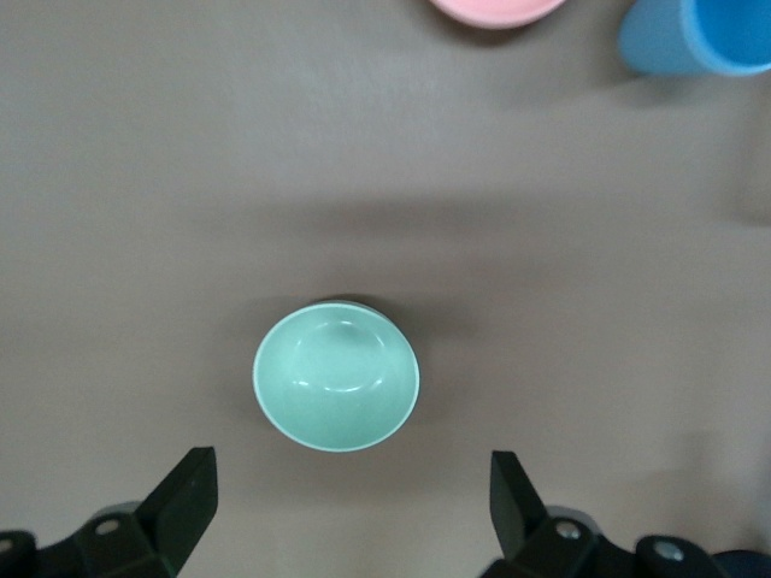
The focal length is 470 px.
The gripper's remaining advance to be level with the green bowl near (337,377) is 26.0 centimeters.
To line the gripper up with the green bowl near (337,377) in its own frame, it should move 3.3 centimeters left and 5.0 centimeters down.
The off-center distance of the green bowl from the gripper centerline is 3.3 centimeters left.
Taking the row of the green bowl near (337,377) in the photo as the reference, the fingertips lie below it.
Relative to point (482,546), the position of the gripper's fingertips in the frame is higher.
